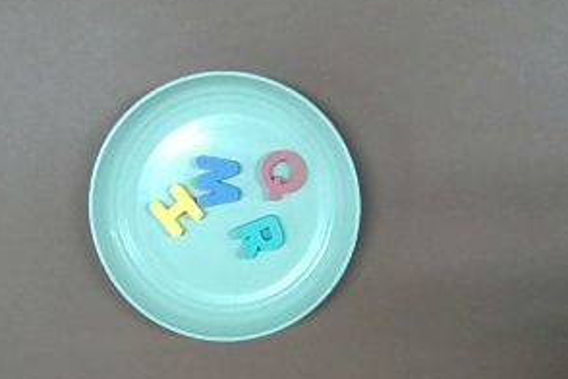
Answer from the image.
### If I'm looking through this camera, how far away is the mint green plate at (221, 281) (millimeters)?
574mm

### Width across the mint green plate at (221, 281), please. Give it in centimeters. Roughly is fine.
20cm

